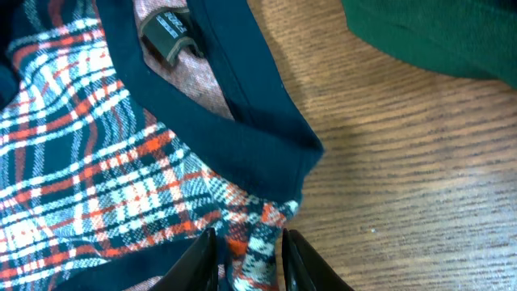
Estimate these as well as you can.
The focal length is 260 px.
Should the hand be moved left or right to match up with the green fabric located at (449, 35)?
Right
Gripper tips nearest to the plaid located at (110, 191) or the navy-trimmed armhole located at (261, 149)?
The navy-trimmed armhole
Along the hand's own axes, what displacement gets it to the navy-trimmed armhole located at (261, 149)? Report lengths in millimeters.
2 millimetres right, 29 millimetres up and 17 millimetres forward
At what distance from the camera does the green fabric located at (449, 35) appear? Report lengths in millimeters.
89 millimetres
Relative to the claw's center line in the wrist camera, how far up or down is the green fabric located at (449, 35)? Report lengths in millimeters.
68 millimetres up
